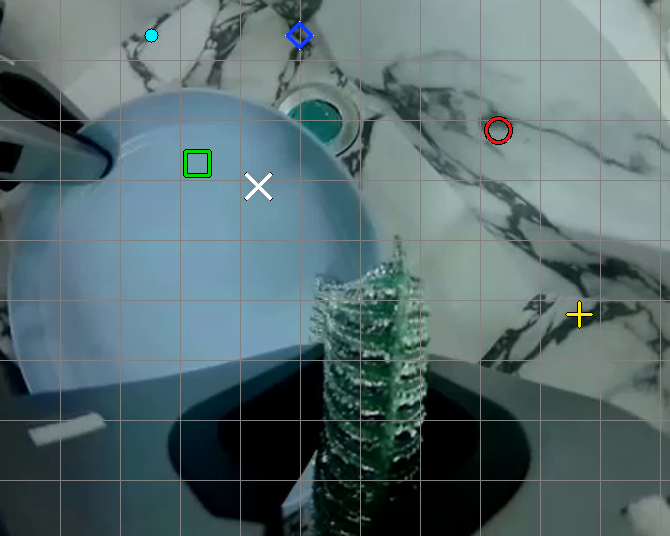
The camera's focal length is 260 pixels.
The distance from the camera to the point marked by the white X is 14.8 centimeters.
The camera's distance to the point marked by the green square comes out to 14.7 centimeters.
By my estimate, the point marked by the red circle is 9.4 centimeters from the camera.
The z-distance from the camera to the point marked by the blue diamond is 16.0 centimeters.
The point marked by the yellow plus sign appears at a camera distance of 11.4 centimeters.
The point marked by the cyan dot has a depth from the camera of 15.6 centimeters.
